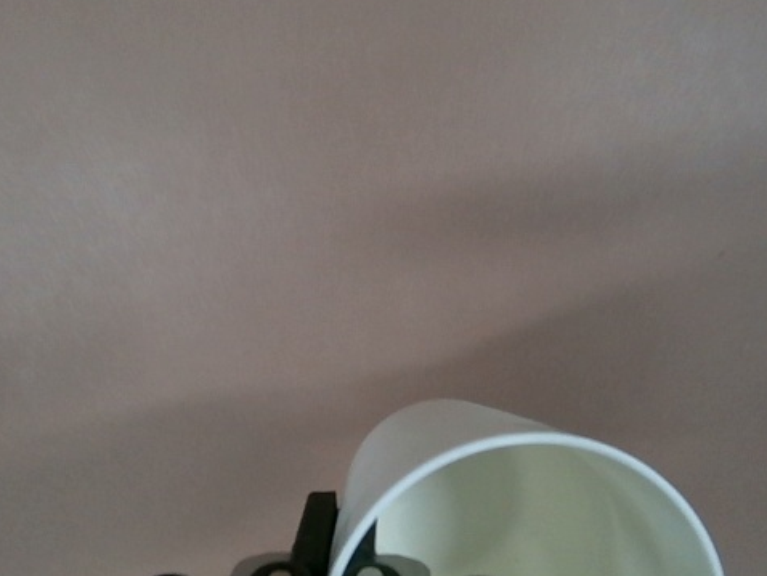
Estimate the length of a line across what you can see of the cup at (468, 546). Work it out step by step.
Actual span ~ 7.8 cm
Opposite edges: (333, 546), (715, 547)
Span in the image = sqrt((715 - 333)**2 + (547 - 546)**2) = 382 px
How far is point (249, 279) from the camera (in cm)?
29.2
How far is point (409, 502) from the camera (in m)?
0.21
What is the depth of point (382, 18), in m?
0.28
